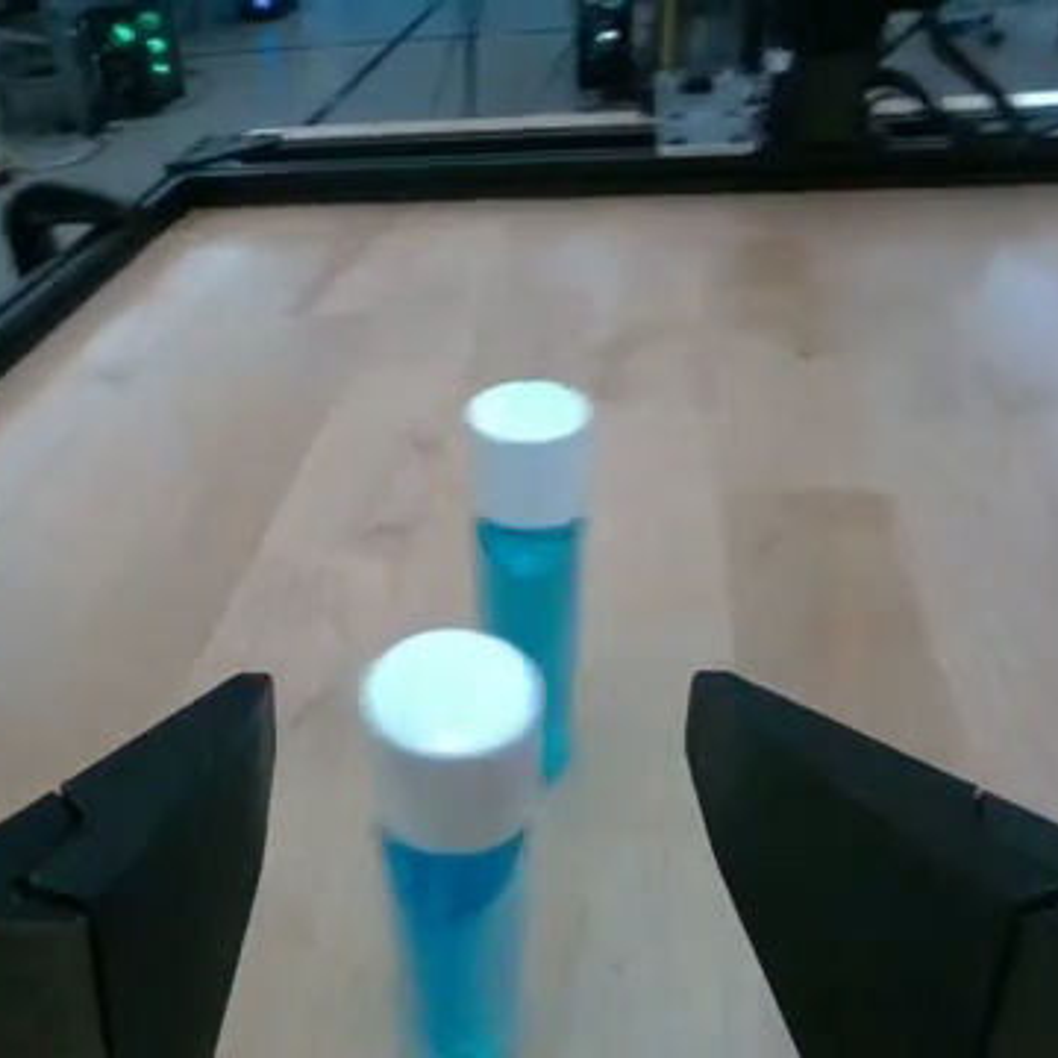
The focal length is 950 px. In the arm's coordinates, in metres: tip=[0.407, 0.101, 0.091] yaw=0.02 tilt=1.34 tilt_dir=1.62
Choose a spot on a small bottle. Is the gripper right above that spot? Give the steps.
Small bottle: pixel (451, 689)
Spot straight below the gripper: (485, 791)
Error right in the image ≈ -0.003 m
Error up in the image ≈ 0.010 m
Image right, in the arm's axes = (cos(yaw), sin(yaw)) = (cos(0.02), sin(0.02)) = (1.000, 0.020)
Image up, in the arm's axes = (-sin(yaw), cos(yaw)) = (-0.020, 1.000)
Move = error right * image right + error up * image up = -0.003 * (1.000, 0.020) + 0.010 * (-0.020, 1.000) = (-0.003, 0.010) m
New position = tip + move = (0.407, 0.101) + (-0.003, 0.010) = (0.404, 0.111) m
Length of the move = sqrt((-0.003)^2 + 0.010^2) = 0.010 m
Lined up (within 0.02 m)? 0.010 < 0.02, so yes
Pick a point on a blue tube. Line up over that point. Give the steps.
Blue tube: pixel (530, 556)
Spot straight below the gripper: (485, 791)
Error right in the image ≈ 0.013 m
Error up in the image ≈ 0.070 m
Image right, in the arm's axes = (cos(yaw), sin(yaw)) = (cos(0.02), sin(0.02)) = (1.000, 0.020)
Image up, in the arm's axes = (-sin(yaw), cos(yaw)) = (-0.020, 1.000)
Move = error right * image right + error up * image up = 0.013 * (1.000, 0.020) + 0.070 * (-0.020, 1.000) = (0.012, 0.070) m
New position = tip + move = (0.407, 0.101) + (0.012, 0.070) = (0.419, 0.171) m
Length of the move = sqrt(0.012^2 + 0.070^2) = 0.071 m
Lined up to begin with (within 0.02 m)? 0.071 >= 0.02, so no
